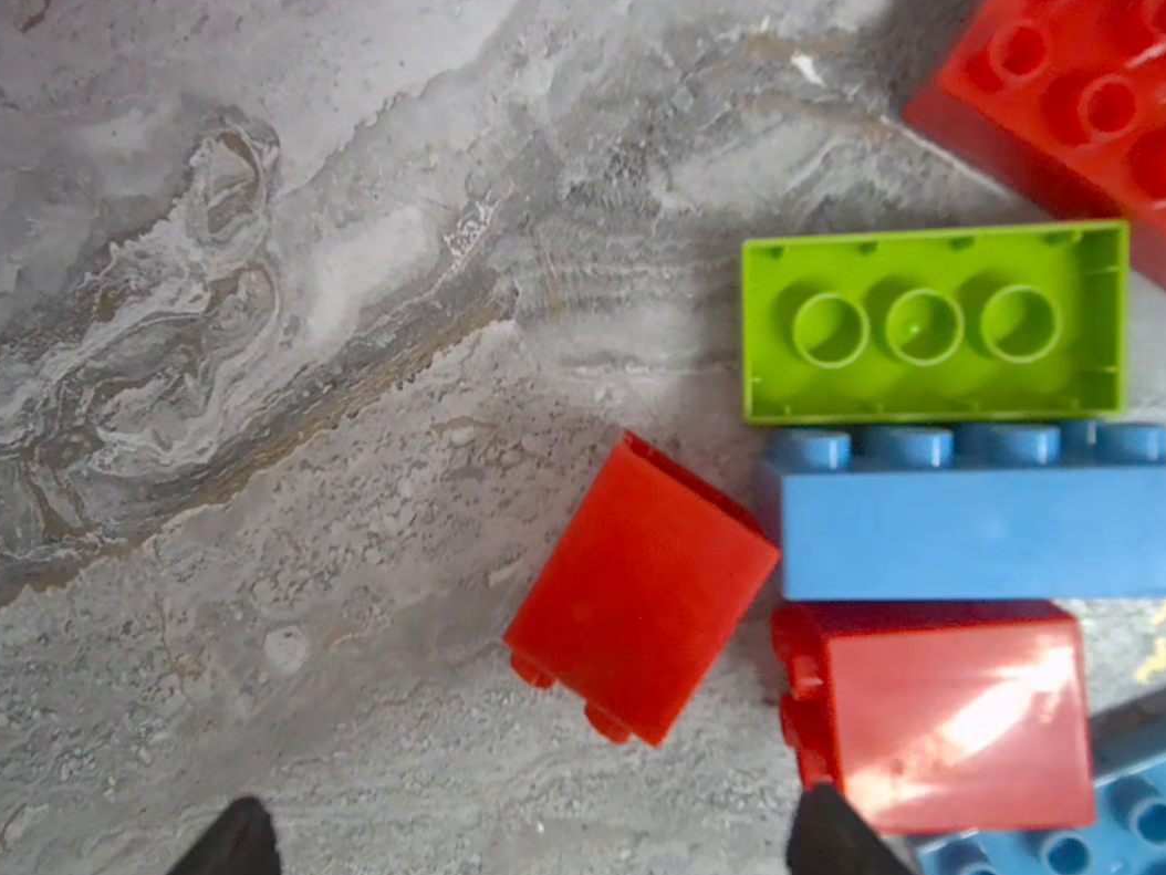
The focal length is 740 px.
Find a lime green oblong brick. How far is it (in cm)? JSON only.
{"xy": [933, 322], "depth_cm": 13.4}
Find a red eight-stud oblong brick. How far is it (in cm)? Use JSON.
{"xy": [1157, 103], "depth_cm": 12.1}
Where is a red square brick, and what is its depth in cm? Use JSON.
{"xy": [639, 584], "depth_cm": 12.5}
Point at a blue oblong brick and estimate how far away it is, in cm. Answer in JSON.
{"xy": [997, 523], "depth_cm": 11.7}
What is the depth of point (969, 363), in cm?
13.5
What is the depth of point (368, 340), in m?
0.161
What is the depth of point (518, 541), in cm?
15.9
